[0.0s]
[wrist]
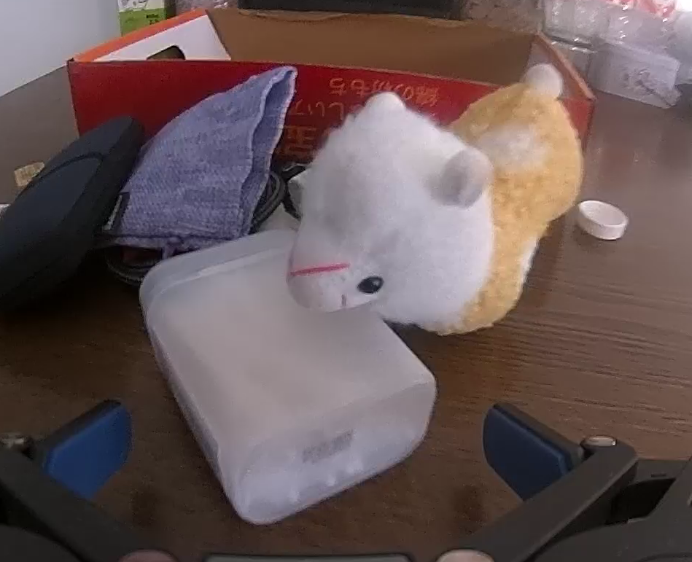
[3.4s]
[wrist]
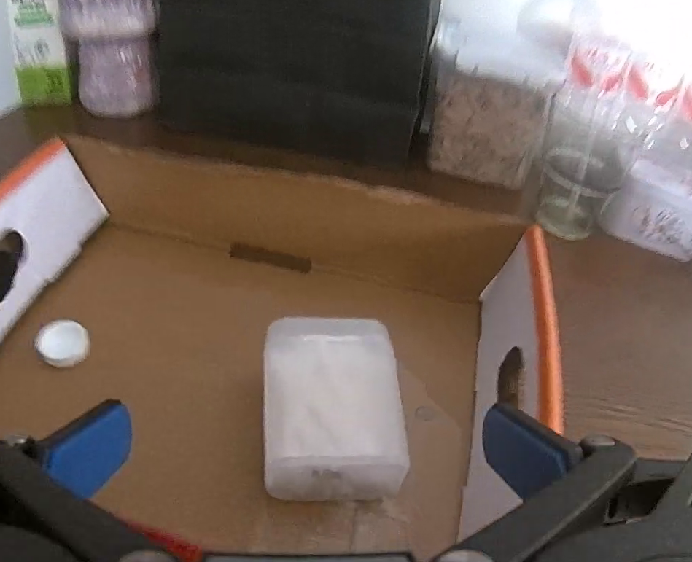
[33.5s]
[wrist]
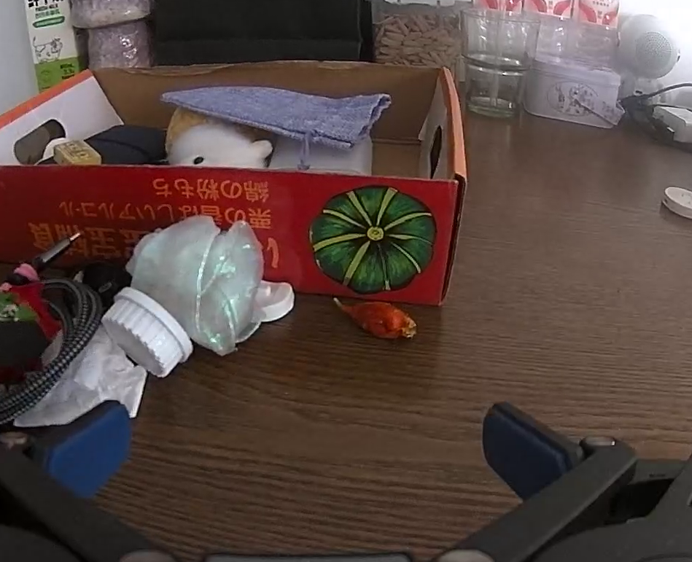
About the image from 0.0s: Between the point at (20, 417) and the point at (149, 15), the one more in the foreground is the point at (20, 417).
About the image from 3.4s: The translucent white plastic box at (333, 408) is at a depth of 9.4in.
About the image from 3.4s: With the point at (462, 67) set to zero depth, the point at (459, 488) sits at -6.3in.
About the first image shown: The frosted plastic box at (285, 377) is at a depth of 5.9in.
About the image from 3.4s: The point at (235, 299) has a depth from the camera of 13.4in.
